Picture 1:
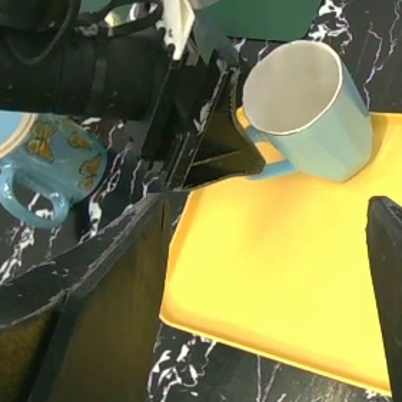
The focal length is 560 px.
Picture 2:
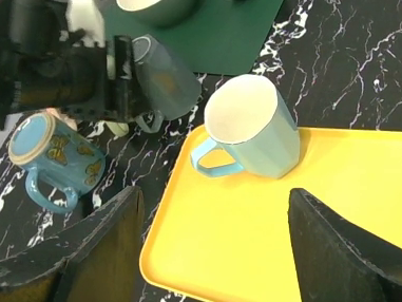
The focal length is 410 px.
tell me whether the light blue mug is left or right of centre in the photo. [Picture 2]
left
